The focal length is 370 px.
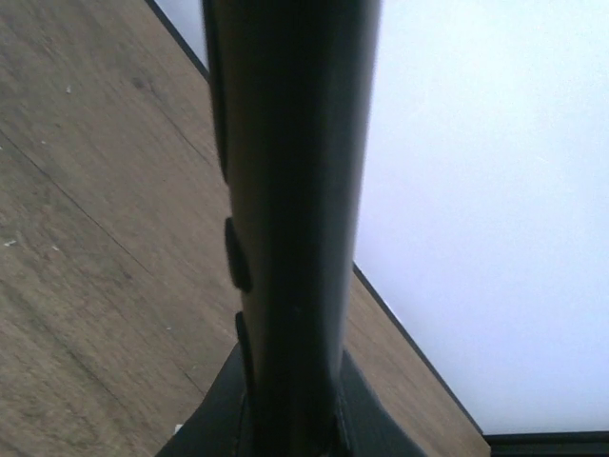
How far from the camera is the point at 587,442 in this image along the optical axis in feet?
1.878

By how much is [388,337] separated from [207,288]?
0.295m

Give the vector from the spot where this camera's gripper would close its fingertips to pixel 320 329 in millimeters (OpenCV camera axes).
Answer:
(1, -20, -41)

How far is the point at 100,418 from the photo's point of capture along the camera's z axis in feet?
0.745

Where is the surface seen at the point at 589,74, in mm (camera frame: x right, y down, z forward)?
(264, -142, 339)

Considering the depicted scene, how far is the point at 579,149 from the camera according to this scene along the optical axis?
0.374m

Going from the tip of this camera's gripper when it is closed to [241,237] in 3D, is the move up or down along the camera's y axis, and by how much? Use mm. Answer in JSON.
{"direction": "up", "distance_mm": 33}

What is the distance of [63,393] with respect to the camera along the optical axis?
218 millimetres

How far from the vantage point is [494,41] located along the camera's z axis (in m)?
0.350

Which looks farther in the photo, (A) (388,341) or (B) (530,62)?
(A) (388,341)

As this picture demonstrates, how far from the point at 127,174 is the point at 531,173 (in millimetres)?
408

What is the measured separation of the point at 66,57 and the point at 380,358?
0.462 metres

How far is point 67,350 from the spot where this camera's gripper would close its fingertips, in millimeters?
203

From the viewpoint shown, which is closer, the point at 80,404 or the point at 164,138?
the point at 80,404

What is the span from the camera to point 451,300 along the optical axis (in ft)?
1.750

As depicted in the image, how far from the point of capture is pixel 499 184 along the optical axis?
421mm

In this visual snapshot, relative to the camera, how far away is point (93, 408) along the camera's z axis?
0.226 metres

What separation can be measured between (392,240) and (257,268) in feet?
1.576

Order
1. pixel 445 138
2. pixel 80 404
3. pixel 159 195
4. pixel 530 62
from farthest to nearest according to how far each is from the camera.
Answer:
1. pixel 445 138
2. pixel 530 62
3. pixel 159 195
4. pixel 80 404

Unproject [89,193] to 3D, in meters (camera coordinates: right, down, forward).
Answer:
(-0.160, -0.026, 0.276)

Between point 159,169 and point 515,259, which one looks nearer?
point 159,169

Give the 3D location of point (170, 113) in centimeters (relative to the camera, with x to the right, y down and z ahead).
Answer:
(-13.2, -11.5, 37.0)

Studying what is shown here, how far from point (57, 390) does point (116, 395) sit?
1.37 inches

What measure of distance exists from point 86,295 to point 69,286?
0.012 m

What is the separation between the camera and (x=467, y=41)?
0.358m

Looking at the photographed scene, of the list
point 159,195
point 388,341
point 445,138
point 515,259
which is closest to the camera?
point 159,195

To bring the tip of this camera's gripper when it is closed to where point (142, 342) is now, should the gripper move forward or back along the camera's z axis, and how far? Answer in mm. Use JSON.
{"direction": "forward", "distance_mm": 169}
